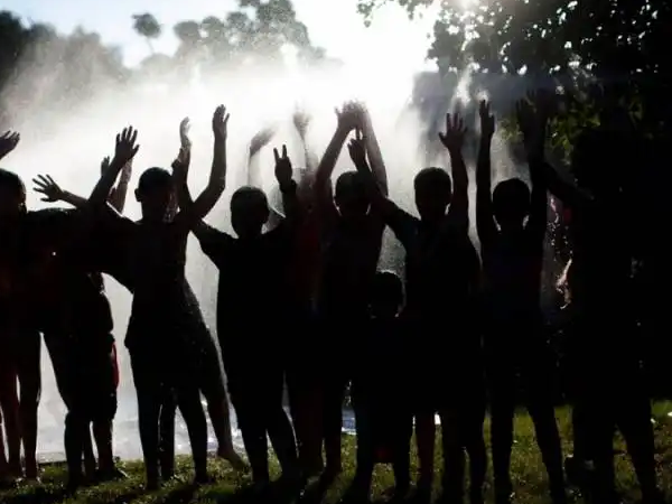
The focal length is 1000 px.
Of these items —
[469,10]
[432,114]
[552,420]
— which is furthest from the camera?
[432,114]

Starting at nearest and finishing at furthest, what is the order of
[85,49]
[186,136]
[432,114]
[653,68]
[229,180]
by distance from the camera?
[186,136] < [653,68] < [229,180] < [432,114] < [85,49]

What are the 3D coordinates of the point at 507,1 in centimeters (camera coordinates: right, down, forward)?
(211, -307, 1243)

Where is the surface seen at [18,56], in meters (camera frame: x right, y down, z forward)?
(-9.35, -5.76, 29.27)

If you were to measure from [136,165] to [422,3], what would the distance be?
4.89 meters

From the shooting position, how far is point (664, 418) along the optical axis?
8.75m

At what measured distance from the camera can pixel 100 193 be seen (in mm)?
5695

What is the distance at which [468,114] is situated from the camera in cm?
2513

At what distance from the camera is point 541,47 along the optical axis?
12063mm

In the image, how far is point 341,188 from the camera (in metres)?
5.75

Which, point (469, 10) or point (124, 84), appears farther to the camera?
point (124, 84)

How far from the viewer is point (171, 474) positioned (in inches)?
263

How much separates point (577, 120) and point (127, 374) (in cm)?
823

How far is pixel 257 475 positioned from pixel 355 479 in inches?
26.9

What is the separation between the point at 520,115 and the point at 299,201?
1421 mm

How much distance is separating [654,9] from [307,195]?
605 cm

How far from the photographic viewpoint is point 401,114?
1927 centimetres

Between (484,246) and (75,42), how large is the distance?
28.8m

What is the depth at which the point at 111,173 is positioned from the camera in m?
5.65

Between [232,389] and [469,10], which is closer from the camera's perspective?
[232,389]

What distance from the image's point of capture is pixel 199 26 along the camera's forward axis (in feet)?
151

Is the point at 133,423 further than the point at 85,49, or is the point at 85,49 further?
the point at 85,49

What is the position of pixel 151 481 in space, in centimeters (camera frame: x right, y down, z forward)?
(-113, 141, 614)
